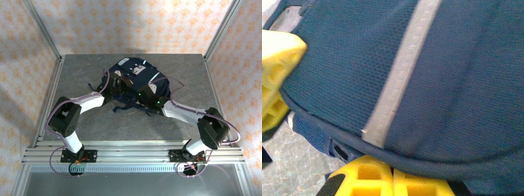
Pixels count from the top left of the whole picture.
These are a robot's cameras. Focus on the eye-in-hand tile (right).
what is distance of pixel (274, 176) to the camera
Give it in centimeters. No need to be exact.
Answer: 32 cm
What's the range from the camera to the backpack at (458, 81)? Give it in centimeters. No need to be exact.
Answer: 7 cm
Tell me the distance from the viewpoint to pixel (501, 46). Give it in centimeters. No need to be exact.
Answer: 7 cm
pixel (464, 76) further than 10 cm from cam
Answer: no
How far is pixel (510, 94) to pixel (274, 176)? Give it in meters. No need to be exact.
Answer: 0.42 m
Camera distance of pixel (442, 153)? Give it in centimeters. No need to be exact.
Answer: 6 cm
